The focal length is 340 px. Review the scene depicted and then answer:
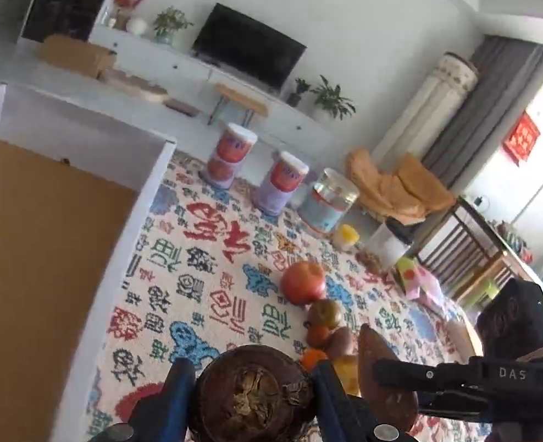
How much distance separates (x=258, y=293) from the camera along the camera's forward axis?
47.0 centimetres

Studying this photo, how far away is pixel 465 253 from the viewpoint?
2.182m

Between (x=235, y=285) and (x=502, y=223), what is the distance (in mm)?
2689

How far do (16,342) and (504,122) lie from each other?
307.3 centimetres

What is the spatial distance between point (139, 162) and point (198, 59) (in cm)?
256.9

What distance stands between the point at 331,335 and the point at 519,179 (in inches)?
113.28

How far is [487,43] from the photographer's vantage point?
8.248 feet

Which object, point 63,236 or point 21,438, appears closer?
point 21,438

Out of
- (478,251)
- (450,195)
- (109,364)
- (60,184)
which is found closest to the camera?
(109,364)

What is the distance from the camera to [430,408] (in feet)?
0.634

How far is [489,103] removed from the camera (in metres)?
2.314

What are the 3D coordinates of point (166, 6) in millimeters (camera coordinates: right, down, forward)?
(-857, -1920, 2449)

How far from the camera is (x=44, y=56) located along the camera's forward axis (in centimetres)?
212.3

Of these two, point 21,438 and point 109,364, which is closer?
point 21,438

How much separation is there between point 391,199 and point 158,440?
7.848 ft

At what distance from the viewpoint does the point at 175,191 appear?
1.851 feet

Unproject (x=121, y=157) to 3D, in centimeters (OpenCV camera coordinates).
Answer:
(-21.9, -10.0, 46.4)

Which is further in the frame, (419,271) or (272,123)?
(272,123)

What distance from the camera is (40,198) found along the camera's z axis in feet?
1.211

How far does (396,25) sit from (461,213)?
1.750 metres

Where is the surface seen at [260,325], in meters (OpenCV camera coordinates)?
(-0.013, 0.132, 0.419)

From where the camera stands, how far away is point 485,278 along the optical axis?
1982 millimetres

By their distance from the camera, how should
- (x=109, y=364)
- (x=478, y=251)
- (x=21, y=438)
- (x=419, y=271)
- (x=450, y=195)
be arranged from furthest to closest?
(x=450, y=195) → (x=478, y=251) → (x=419, y=271) → (x=109, y=364) → (x=21, y=438)
